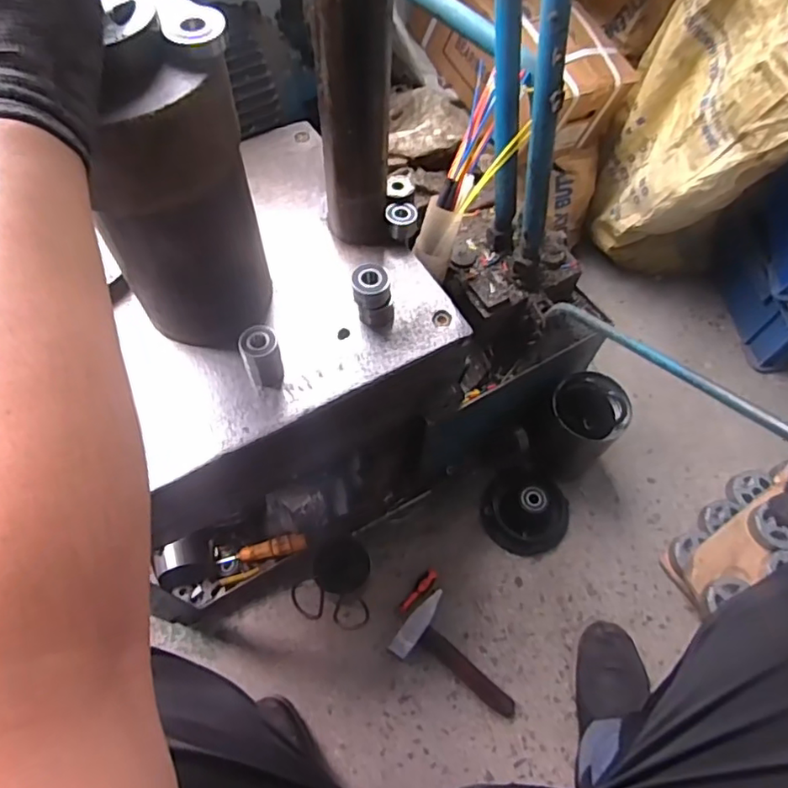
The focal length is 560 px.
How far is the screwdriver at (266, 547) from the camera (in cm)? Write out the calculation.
Opposite edges: (238, 560), (306, 539)
Real span across the view ≈ 11.3 cm
Span in the image = √((306 − 238)² + (560 − 539)²) = 71 px
Depth = focal length × real span ÷ span in the image = 560 × 11.3 ÷ 71 = 89.1 cm
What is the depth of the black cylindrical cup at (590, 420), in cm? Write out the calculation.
Opposite edges: (620, 384), (543, 464)
Real span across the view ≈ 18.3 cm
Span in the image = √((620 − 543)² + (464 − 384)²) = 111 px
Depth = focal length × real span ÷ span in the image = 560 × 18.3 ÷ 111 = 92.3 cm
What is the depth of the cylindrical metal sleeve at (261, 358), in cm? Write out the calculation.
Opposite edges: (252, 326), (272, 390)
Real span across the view ≈ 6.3 cm
Span in the image = √((272 − 252)² + (390 − 326)²) = 67 px
Depth = focal length × real span ÷ span in the image = 560 × 6.3 ÷ 67 = 52.7 cm
